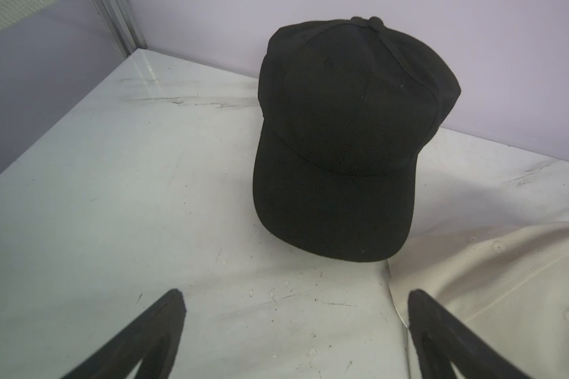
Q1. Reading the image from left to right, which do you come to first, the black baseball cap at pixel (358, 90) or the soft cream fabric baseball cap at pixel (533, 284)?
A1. The black baseball cap.

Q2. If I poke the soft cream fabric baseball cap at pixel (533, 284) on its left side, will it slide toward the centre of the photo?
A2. No.

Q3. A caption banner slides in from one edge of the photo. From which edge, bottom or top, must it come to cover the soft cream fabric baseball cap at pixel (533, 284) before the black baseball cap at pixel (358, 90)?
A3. Bottom.

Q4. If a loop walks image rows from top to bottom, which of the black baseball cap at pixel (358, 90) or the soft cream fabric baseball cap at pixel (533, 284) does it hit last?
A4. The soft cream fabric baseball cap.

